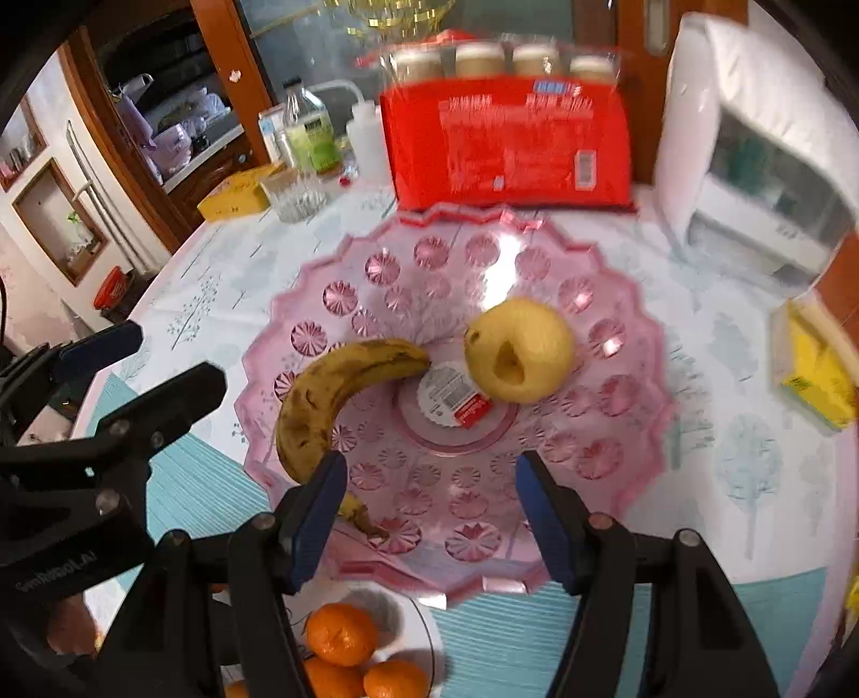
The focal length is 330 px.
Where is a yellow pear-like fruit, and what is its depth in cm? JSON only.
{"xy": [523, 356], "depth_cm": 19.0}
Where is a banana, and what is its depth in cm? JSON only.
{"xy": [333, 391], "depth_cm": 20.1}
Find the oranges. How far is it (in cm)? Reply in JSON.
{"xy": [340, 633], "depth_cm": 14.0}
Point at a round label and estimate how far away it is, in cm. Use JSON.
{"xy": [451, 394], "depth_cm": 24.2}
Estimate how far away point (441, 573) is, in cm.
13.2
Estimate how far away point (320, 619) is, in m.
0.148
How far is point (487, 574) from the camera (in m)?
0.127
